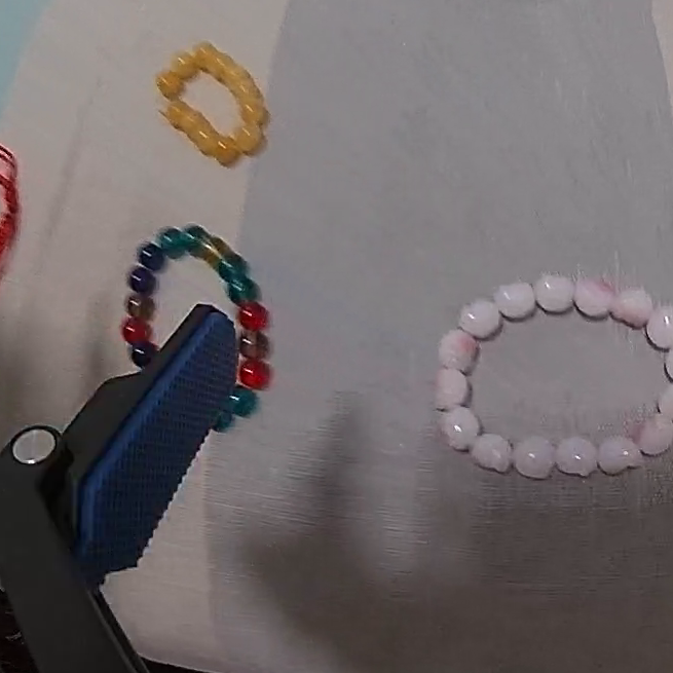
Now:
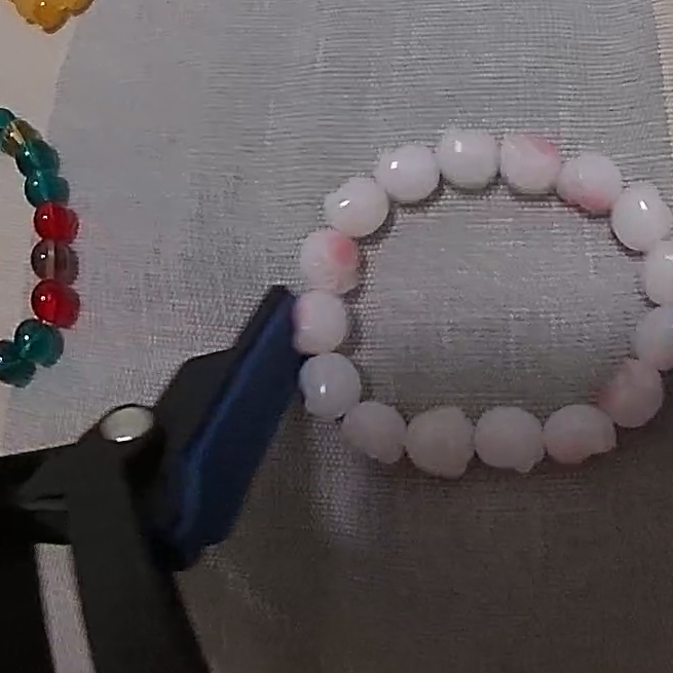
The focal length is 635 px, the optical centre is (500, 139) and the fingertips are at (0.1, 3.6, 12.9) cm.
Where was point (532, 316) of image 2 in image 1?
[593, 386]
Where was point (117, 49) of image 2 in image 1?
[292, 190]
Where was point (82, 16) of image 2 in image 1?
[256, 158]
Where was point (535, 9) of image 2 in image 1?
[598, 185]
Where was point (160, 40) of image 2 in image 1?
[328, 188]
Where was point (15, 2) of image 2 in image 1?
[190, 135]
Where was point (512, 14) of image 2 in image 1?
[582, 189]
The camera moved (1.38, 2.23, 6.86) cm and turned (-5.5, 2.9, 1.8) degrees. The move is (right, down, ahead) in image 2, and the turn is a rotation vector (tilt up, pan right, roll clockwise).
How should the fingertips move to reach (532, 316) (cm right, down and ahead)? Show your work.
Same point in image 1: (593, 386)
Lens distortion: too large to triangulate
Depth: about 11.1 cm
Right of the camera = (x - centre x) * depth / focal length = (532 - 500) * 11.1 / 635 = 0.6 cm
Down from the camera = (y - centre y) * depth / focal length = (316 - 139) * 11.1 / 635 = 3.1 cm
From the fingertips = (right, down, depth) - fingertips = (0.6, 3.1, 11.1) - (0.1, 3.6, 12.9) = (0.5, -0.5, -1.8) cm
Between the fingers? yes
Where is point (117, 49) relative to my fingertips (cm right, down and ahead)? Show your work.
Same point in image 1: (292, 190)
Lens distortion: too large to triangulate
Depth: about 13.6 cm
Right of the camera: about -9.5 cm
Down from the camera: about -2.2 cm
From the fingertips = (right, down, depth) - fingertips = (-9.5, -2.2, 13.6) - (0.1, 3.6, 12.9) = (-9.6, -5.8, 0.7) cm
Between the fingers? no
